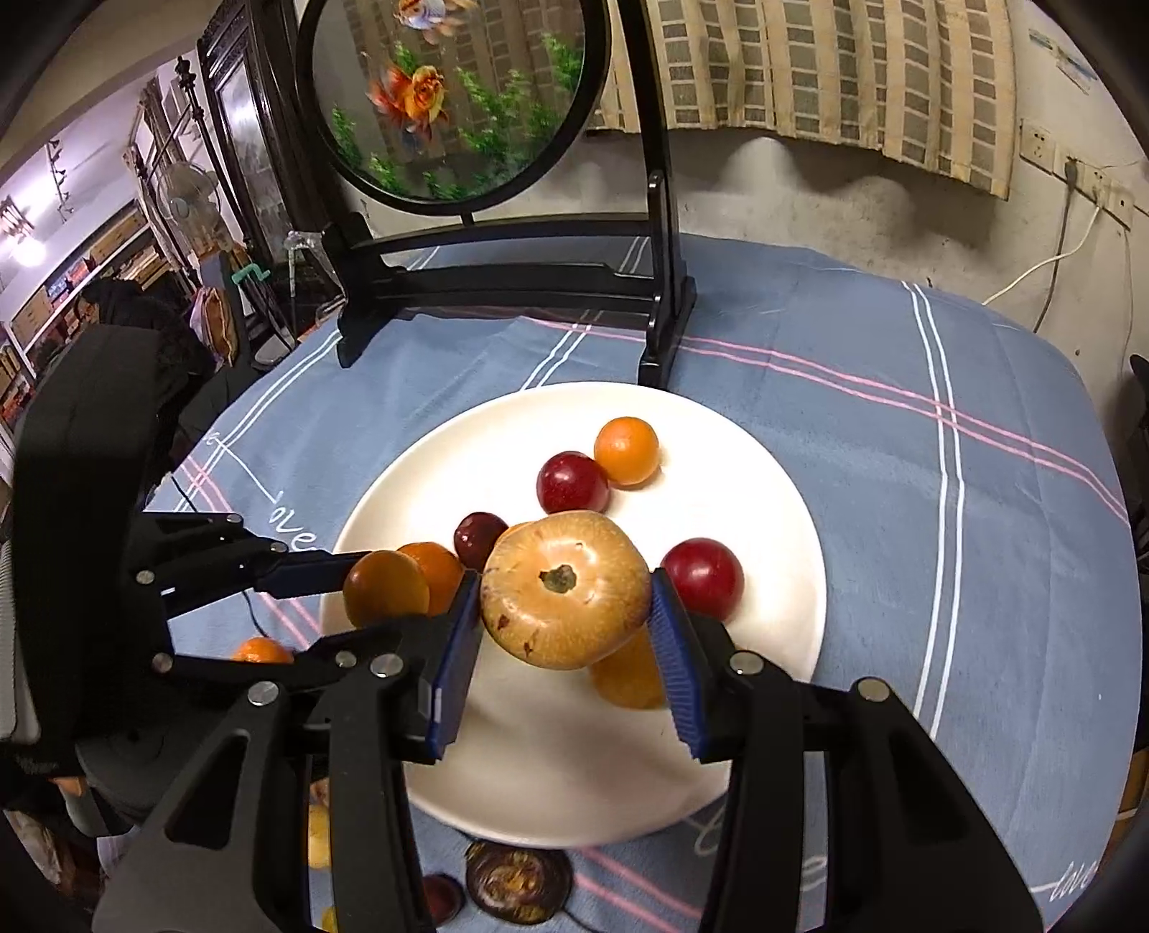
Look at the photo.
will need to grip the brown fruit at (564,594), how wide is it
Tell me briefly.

Best guess: 1.7in.

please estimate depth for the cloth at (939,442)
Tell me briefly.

8.3in or so.

